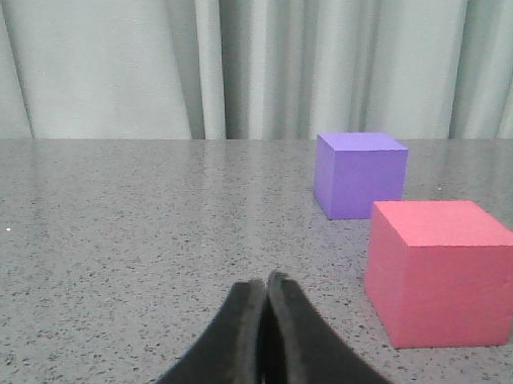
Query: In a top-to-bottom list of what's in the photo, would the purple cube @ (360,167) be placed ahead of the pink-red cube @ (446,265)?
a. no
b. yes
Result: b.
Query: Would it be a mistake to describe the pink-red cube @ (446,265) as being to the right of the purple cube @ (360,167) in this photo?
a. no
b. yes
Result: a.
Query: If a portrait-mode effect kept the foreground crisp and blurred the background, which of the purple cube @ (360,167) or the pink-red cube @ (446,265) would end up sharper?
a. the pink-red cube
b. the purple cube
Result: a.
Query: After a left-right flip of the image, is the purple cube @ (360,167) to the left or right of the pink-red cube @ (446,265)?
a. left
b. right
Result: b.
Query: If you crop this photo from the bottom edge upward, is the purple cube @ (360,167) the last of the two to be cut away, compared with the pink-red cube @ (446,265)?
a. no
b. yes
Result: b.
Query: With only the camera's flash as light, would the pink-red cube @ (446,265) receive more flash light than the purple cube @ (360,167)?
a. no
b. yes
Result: b.
